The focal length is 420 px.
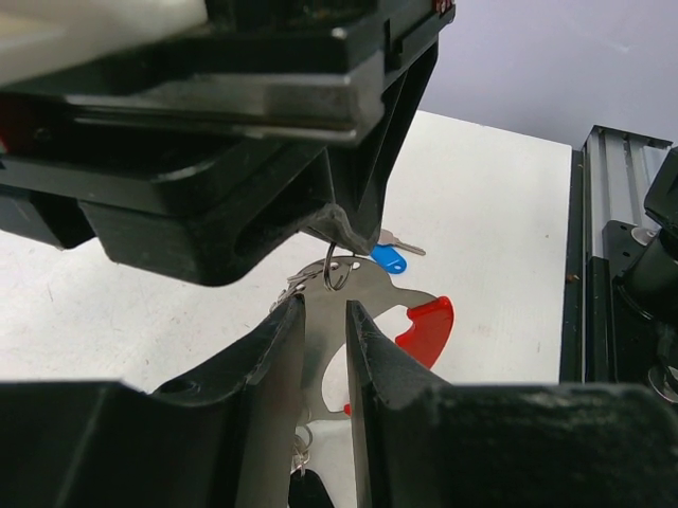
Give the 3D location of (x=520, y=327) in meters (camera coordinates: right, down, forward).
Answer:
(0.143, 0.054, 0.323)

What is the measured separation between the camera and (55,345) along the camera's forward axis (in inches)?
11.57

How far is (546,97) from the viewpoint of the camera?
54.5cm

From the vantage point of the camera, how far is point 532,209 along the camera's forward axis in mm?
426

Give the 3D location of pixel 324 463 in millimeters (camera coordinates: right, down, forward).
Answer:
(-7, 122, 247)

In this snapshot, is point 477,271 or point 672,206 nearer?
point 672,206

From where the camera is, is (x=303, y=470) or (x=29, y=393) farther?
(x=303, y=470)

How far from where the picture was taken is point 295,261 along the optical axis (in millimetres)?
361

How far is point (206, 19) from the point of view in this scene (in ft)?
0.140

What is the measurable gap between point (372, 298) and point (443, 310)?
0.109ft

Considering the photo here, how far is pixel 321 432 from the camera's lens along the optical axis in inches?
10.22

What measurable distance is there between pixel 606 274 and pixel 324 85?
15.89 inches

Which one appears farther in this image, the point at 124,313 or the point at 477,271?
the point at 477,271

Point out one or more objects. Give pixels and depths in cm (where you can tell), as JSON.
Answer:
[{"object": "red curved plastic tag", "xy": [429, 329], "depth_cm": 19.1}, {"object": "tabletop", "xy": [498, 212], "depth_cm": 41.9}, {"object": "small metal key", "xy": [407, 247], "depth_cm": 37.7}, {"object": "flat metal keyring", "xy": [323, 361]}]

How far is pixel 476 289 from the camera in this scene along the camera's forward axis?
0.349 metres

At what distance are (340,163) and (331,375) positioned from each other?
0.205m

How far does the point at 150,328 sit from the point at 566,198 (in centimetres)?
42.3

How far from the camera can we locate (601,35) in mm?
479
